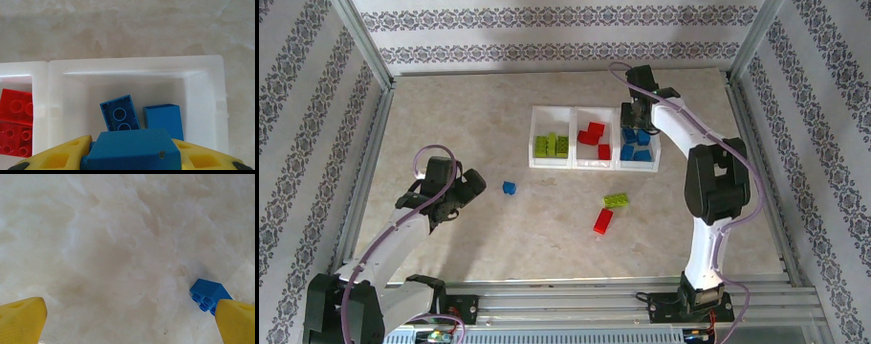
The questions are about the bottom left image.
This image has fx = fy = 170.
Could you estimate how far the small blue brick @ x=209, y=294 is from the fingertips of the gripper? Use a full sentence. The small blue brick @ x=209, y=294 sits 11.3 centimeters from the gripper's fingertips.
